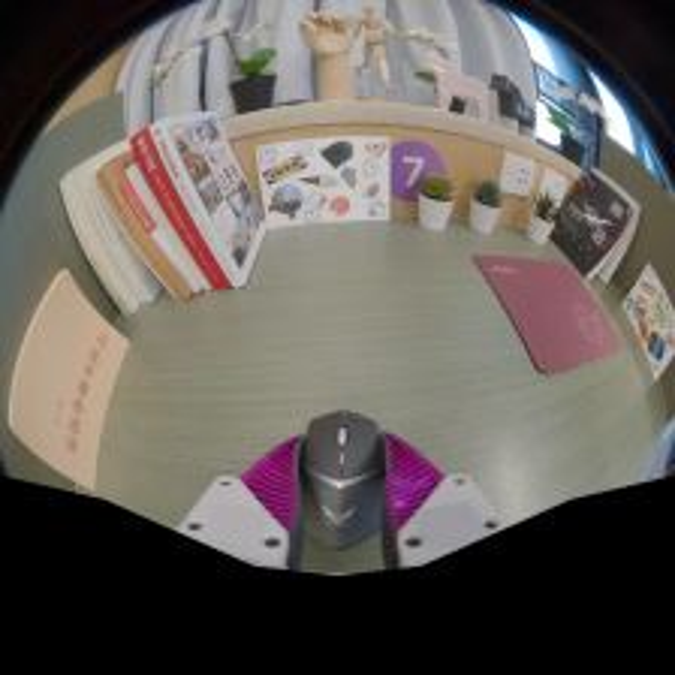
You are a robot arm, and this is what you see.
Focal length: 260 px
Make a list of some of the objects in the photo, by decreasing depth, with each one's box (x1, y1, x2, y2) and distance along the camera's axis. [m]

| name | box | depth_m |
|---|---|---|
| sticker sheet | [256, 136, 392, 229] | 0.370 |
| small potted succulent | [527, 193, 557, 244] | 0.362 |
| small potted succulent | [470, 181, 503, 235] | 0.360 |
| small potted succulent | [419, 175, 452, 232] | 0.351 |
| red and white book | [130, 111, 265, 289] | 0.202 |
| red and white book | [121, 163, 211, 295] | 0.191 |

